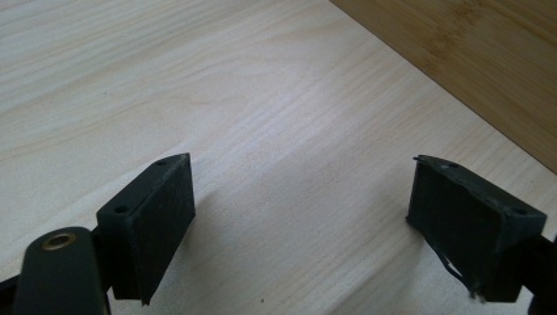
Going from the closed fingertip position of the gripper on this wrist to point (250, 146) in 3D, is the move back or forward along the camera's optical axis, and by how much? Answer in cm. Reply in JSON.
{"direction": "forward", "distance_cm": 3.6}

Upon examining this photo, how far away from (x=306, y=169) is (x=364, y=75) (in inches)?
2.88

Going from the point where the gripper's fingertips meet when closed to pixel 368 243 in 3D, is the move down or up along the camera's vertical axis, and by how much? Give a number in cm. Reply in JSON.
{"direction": "down", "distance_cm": 3.2}

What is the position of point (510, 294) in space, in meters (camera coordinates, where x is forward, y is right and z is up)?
(0.073, 0.060, -0.036)

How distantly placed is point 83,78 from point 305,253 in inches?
6.46

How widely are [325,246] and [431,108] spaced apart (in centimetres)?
10.0

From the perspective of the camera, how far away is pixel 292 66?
0.572 feet

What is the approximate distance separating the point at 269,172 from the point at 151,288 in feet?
0.260

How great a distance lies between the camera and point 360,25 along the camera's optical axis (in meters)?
0.192

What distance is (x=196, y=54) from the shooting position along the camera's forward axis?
17.9 cm

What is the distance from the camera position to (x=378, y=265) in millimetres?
123

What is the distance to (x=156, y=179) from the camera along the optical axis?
0.259ft

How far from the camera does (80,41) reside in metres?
0.185

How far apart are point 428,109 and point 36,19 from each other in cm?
26.4

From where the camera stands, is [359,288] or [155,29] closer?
[359,288]

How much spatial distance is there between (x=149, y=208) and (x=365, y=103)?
0.426 feet

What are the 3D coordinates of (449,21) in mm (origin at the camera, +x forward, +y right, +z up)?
(144, 88, 69)

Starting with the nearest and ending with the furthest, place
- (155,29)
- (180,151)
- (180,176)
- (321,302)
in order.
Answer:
1. (180,176)
2. (321,302)
3. (180,151)
4. (155,29)

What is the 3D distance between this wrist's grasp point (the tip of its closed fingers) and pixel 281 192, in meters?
0.028

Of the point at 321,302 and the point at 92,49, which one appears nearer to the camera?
the point at 321,302

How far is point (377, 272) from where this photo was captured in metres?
0.122

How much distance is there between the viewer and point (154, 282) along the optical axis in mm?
74

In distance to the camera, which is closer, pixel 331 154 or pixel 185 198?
pixel 185 198

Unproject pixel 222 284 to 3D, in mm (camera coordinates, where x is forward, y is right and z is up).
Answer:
(120, -23, -54)

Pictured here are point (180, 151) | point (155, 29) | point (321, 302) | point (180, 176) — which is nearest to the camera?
point (180, 176)

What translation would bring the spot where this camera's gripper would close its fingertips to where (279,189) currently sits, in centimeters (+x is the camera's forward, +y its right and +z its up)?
(2.5, -1.0, -0.9)

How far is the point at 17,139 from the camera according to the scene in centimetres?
14.9
